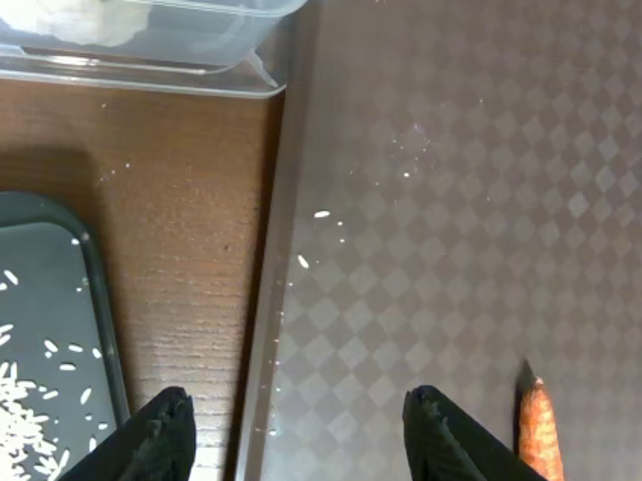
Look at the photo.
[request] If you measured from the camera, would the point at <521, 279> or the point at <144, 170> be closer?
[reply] point at <144, 170>
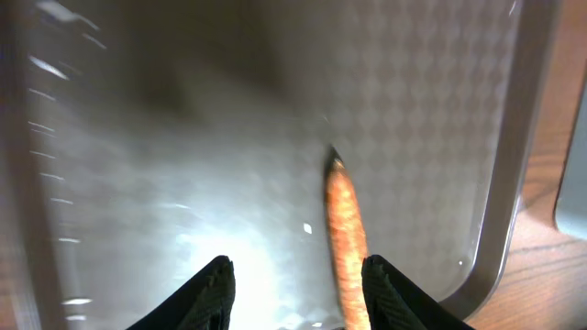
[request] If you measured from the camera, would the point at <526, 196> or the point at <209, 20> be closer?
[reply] point at <209, 20>
